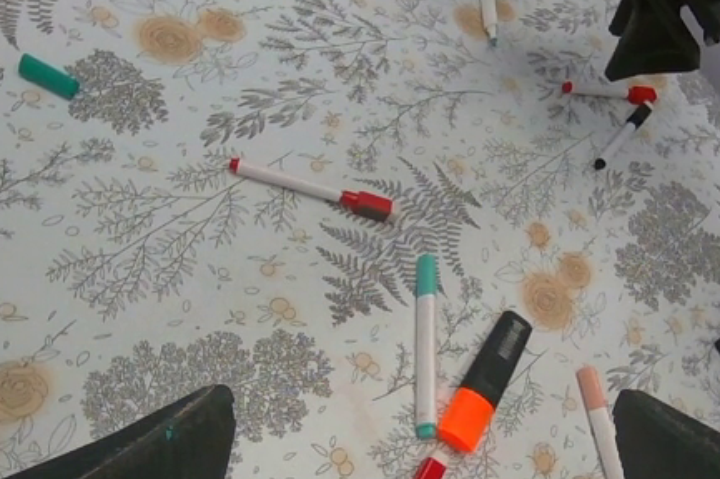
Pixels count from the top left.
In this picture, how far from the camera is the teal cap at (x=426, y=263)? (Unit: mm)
436 millimeters
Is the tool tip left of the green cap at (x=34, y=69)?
No
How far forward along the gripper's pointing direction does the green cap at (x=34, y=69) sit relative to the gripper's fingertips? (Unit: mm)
269 millimeters
